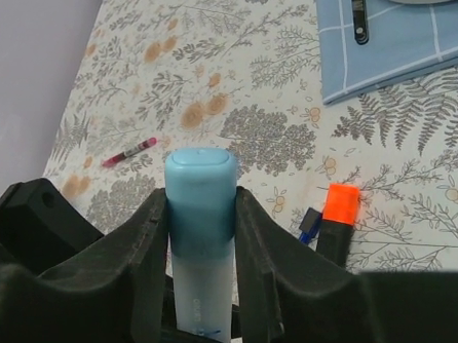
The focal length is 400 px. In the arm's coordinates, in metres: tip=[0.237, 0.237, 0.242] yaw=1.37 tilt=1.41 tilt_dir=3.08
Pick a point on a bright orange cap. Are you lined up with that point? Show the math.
Bright orange cap: pixel (342, 204)
Going straight down, the gripper lands at: (409, 280)
Offset right in the picture ≈ -0.036 m
Offset up in the picture ≈ 0.064 m
Picture right, in the arm's axes = (cos(yaw), sin(yaw)) = (cos(1.37), sin(1.37)) = (0.199, 0.980)
Picture up, in the arm's axes = (-sin(yaw), cos(yaw)) = (-0.980, 0.199)
Move = offset right × picture right + offset up × picture up = -0.036 × (0.199, 0.980) + 0.064 × (-0.980, 0.199) = (-0.070, -0.023) m
Target = tip + move = (0.237, 0.237) + (-0.070, -0.023) = (0.167, 0.214) m
Length of the move = √((-0.070)² + (-0.023)²) = 0.074 m
Lined up (within 0.02 m)? 0.074 ≥ 0.02, so no
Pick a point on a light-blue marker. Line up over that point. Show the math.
Light-blue marker: pixel (200, 175)
Going straight down, the gripper lands at: (409, 280)
Offset right in the picture ≈ 0.018 m (as if seen from straight overhead; perspective puts the point's pixel left of the landing spot)
Offset up in the picture ≈ -0.002 m
Picture right, in the arm's axes = (cos(yaw), sin(yaw)) = (cos(1.37), sin(1.37)) = (0.199, 0.980)
Picture up, in the arm's axes = (-sin(yaw), cos(yaw)) = (-0.980, 0.199)
Move = offset right × picture right + offset up × picture up = 0.018 × (0.199, 0.980) + (-0.002) × (-0.980, 0.199) = (0.006, 0.017) m
Target = tip + move = (0.237, 0.237) + (0.006, 0.017) = (0.243, 0.254) m
Length of the move = √(0.006² + 0.017²) = 0.018 m
Lined up before the move (within 0.02 m)? 0.018 < 0.02, so yes
